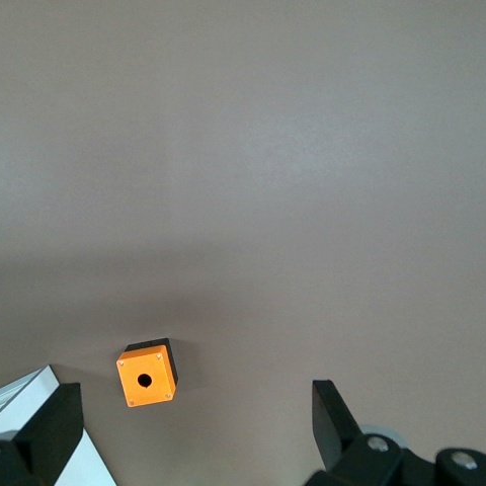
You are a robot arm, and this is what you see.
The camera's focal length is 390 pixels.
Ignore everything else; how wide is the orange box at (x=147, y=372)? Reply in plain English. About 8.3 centimeters.
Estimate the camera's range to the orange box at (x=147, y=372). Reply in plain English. About 59.9 centimeters.
